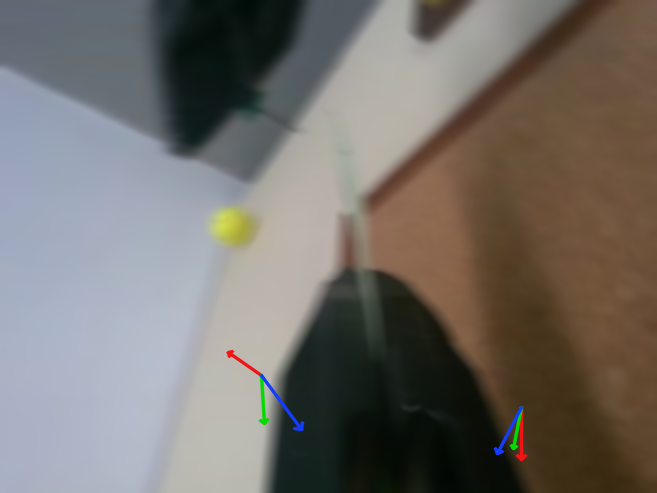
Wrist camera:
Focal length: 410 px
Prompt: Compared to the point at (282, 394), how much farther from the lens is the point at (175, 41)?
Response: 0.046 m

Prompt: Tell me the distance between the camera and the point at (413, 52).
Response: 0.368 m

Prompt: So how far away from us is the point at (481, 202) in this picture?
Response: 0.195 m

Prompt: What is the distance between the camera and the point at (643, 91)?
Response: 0.144 m

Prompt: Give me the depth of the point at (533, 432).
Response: 0.128 m

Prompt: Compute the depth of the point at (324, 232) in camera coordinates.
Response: 0.390 m

